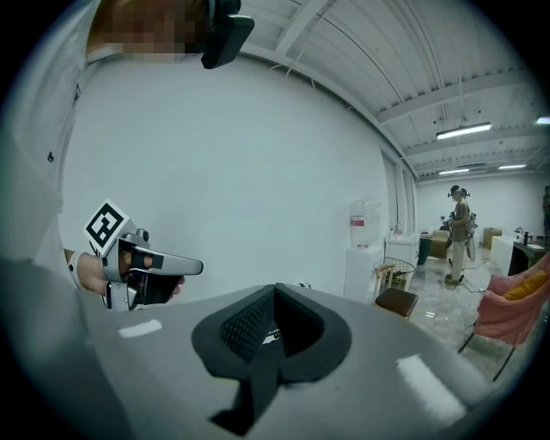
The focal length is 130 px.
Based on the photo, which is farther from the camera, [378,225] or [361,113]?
[361,113]

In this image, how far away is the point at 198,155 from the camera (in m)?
0.673

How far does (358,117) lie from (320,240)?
2156mm

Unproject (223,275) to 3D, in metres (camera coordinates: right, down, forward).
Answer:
(-0.315, 0.337, 0.721)

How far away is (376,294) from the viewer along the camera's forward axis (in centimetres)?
89.6

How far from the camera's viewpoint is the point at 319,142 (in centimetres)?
110.2

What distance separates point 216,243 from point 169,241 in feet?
0.894

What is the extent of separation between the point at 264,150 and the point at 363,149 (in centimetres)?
158.3

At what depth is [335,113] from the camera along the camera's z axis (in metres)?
1.274

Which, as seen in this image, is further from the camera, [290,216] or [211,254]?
[290,216]

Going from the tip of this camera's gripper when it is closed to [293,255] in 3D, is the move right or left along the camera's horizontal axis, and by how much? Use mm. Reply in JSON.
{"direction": "right", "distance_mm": 146}

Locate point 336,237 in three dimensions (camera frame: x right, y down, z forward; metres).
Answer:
(0.584, 0.167, 1.153)

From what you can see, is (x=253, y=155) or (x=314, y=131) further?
(x=314, y=131)

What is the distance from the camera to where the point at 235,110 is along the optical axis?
0.768 metres

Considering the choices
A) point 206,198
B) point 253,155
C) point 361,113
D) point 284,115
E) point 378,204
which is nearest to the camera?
point 206,198

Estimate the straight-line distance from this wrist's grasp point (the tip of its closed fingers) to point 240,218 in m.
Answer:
0.706

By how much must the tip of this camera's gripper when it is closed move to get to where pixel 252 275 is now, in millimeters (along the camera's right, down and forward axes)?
(-141, 309, 694)

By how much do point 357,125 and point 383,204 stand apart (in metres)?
1.298

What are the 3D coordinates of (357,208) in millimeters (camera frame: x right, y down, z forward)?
(816, -115, 1141)

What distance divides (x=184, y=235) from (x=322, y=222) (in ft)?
3.355

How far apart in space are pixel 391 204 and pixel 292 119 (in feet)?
9.420

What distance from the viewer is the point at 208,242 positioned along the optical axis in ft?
2.276

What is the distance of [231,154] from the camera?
761mm

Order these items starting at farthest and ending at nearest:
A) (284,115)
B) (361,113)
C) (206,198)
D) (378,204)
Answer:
(361,113) → (378,204) → (284,115) → (206,198)

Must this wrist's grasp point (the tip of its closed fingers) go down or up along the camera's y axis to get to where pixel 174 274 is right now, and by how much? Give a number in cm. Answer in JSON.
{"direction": "down", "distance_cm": 2.6}

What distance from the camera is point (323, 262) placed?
3.529ft

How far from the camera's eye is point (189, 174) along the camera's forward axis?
654 mm
